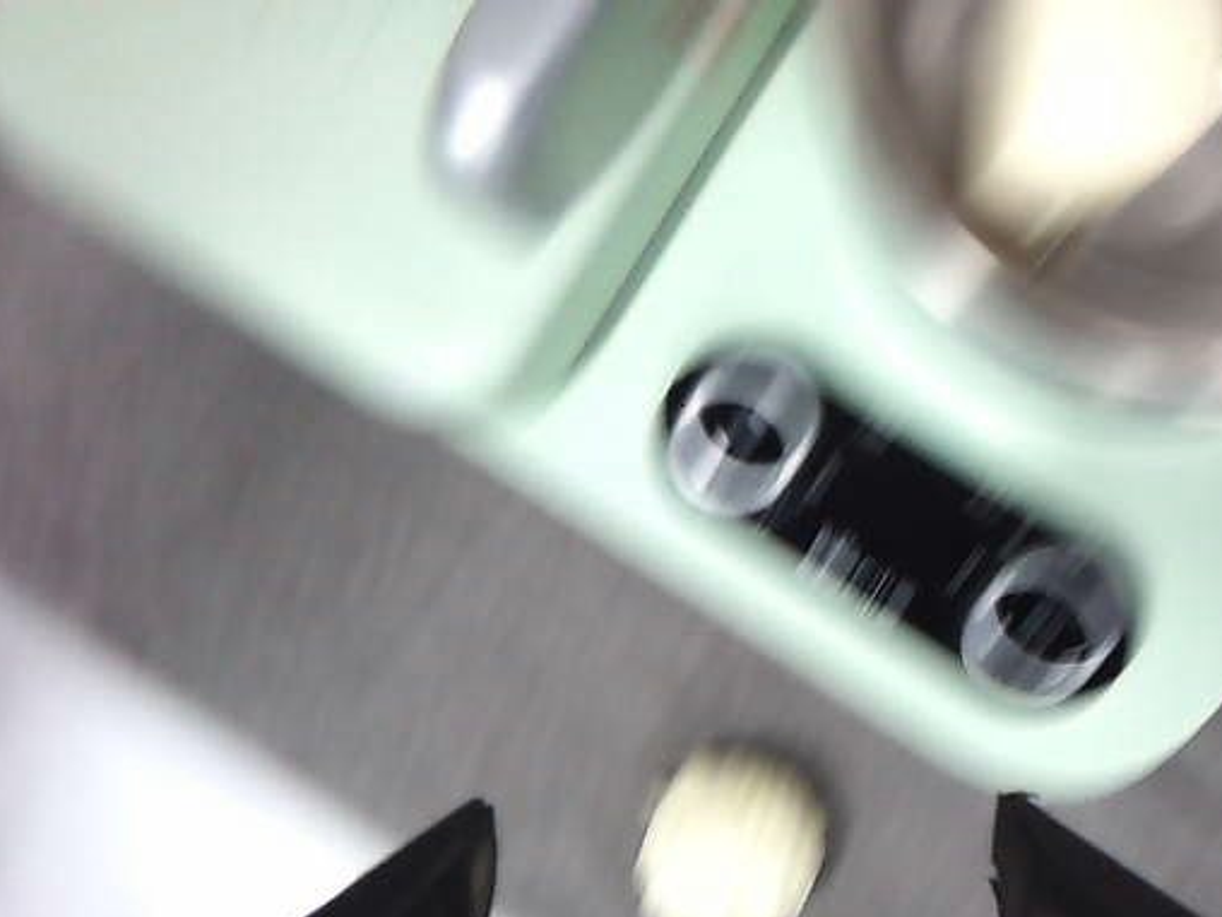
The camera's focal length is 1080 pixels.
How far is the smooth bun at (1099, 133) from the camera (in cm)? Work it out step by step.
Physical size ≈ 4.5 cm
Endpoints: (963, 133), (1201, 133)
Size in the image = 1201 − 963 = 238 px
Distance = focal length × physical size ÷ size in the image = 1080 × 4.5 ÷ 238 = 20.4 cm
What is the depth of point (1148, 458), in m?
0.266
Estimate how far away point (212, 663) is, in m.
0.359
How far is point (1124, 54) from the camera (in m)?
0.195
